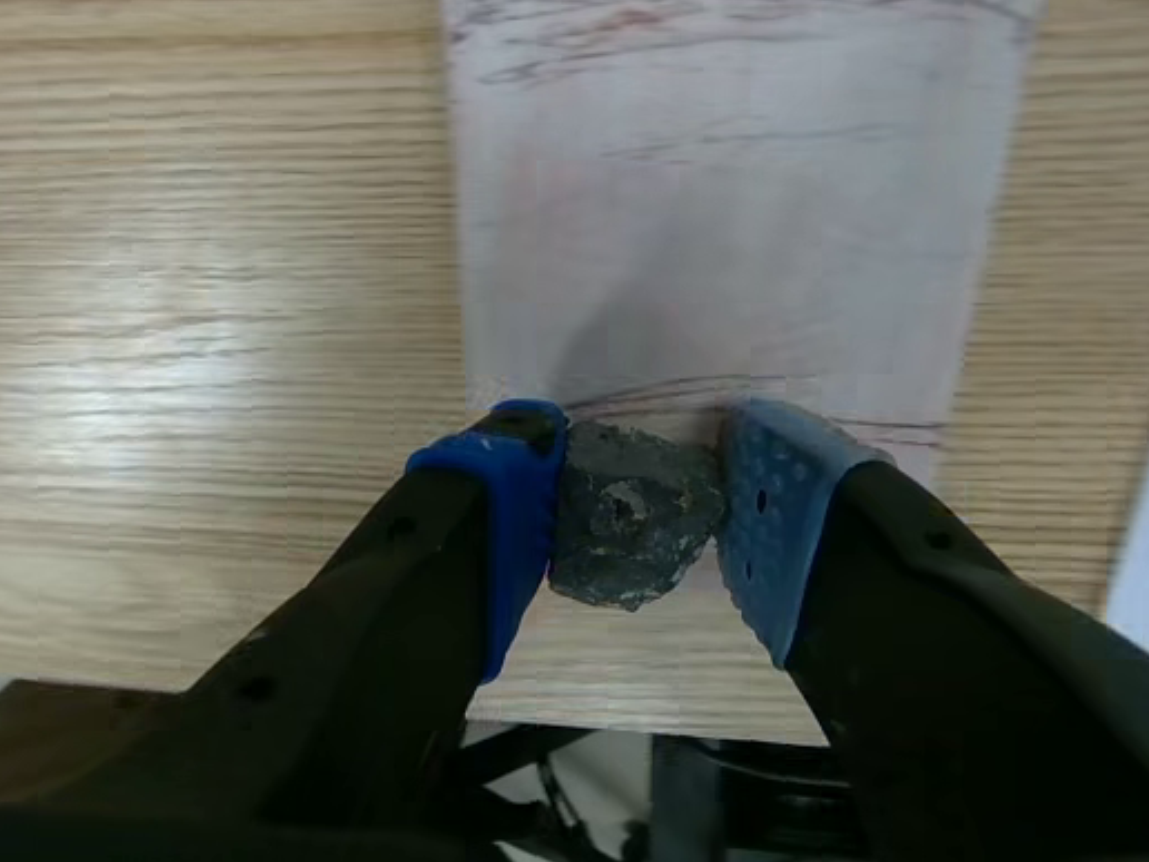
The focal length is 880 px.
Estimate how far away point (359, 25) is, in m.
0.107
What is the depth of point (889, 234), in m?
0.100
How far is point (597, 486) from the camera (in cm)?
12.6
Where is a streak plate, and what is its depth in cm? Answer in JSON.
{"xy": [738, 190], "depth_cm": 10.0}
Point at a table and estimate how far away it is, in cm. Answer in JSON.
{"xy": [114, 210], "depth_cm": 12.5}
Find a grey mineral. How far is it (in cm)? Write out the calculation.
Location: (622, 526)
Endpoints: (558, 507), (714, 534)
Apparent size = √((714 − 558)² + (534 − 507)²) = 158 px
True size ≈ 2.3 cm
Depth = focal length × true size ÷ apparent size = 880 × 2.3 ÷ 158 = 12.8 cm
